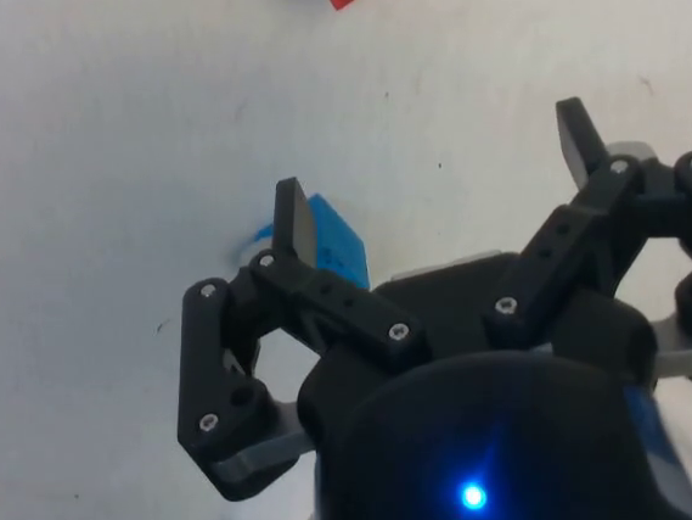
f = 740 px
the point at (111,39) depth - 15.0 inches
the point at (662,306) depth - 21.1 inches
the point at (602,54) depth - 16.1 inches
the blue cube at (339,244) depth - 17.1 inches
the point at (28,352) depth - 20.2 inches
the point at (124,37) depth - 15.0 inches
